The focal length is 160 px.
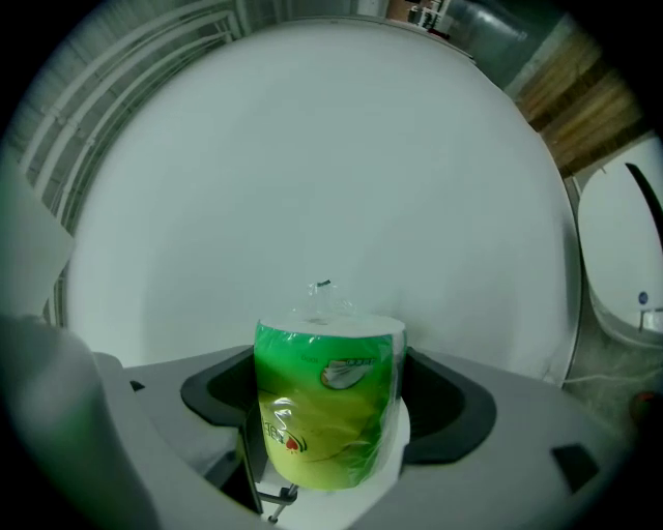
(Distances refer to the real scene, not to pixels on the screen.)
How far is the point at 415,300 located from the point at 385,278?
0.046 meters

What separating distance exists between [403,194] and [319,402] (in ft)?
0.733

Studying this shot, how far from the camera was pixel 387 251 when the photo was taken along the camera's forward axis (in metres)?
0.174

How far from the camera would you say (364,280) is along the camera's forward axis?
170mm

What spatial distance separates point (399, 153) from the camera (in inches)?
7.50

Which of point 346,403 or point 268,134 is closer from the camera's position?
point 346,403

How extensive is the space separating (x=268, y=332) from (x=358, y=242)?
133 mm

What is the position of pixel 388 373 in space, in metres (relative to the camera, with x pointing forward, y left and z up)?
(0.073, -0.031, -0.059)

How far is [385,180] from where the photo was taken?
18.4 centimetres

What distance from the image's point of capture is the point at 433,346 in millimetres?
162

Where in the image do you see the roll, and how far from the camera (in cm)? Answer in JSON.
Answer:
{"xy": [326, 409], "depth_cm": 6.0}

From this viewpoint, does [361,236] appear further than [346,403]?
Yes

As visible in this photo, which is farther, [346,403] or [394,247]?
[394,247]

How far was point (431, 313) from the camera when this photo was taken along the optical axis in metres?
0.167

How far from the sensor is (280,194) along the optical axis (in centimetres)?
18.0

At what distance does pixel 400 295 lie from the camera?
0.554 feet

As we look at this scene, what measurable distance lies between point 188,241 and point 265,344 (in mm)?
205

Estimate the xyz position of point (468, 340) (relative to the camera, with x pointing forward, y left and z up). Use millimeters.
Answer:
(162, -188, -102)
